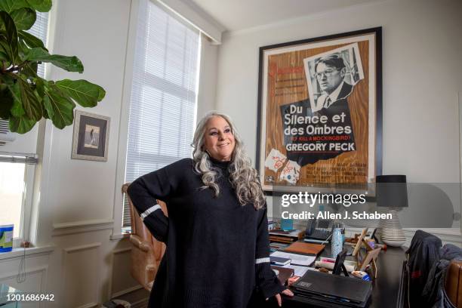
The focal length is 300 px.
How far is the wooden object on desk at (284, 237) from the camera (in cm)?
260.4
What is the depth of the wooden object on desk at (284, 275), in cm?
151.6
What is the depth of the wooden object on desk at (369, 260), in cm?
157.4
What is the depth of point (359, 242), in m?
1.851
